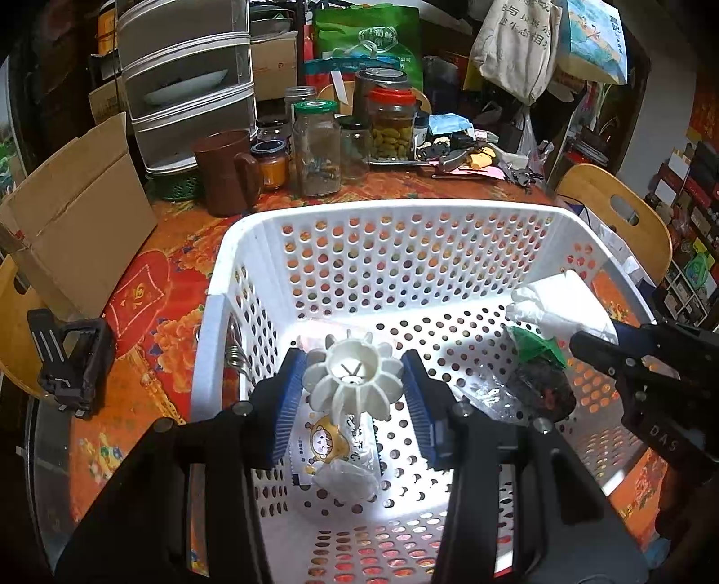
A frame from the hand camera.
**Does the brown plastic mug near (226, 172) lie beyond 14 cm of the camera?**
yes

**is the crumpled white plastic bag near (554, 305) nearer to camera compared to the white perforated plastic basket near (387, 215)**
yes

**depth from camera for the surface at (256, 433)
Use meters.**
I'd say 0.067 m.

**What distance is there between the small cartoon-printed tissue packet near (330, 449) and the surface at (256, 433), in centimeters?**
Best guess: 13.0 cm.

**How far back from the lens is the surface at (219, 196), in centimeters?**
Around 34.9 cm.

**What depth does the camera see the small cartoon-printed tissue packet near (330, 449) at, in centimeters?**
That's 17.3 cm.

